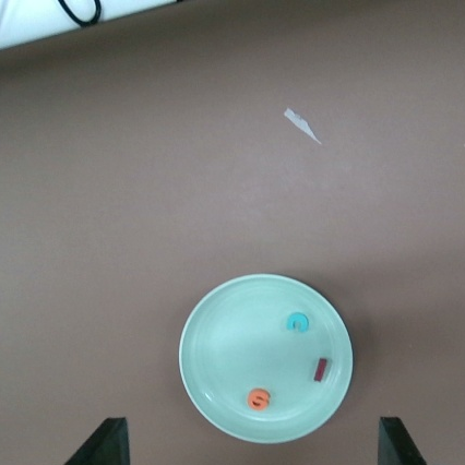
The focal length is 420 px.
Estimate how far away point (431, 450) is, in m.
0.503
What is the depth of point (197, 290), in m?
0.501
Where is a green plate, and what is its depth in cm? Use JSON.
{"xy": [248, 341], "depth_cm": 49.9}
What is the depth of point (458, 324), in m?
0.488
